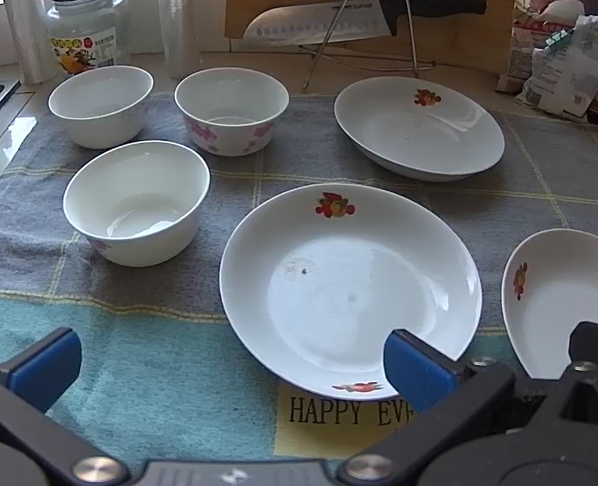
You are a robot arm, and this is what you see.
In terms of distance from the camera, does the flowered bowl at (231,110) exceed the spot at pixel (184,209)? Yes.
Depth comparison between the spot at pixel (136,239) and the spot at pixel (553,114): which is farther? The spot at pixel (553,114) is the farther one.
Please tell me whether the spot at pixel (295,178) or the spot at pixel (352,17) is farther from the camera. The spot at pixel (352,17) is the farther one.
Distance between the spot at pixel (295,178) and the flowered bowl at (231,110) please It's about 10.8 centimeters.
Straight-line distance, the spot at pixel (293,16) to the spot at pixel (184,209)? Just about 28.7 centimeters.
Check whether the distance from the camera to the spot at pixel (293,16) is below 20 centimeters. No.
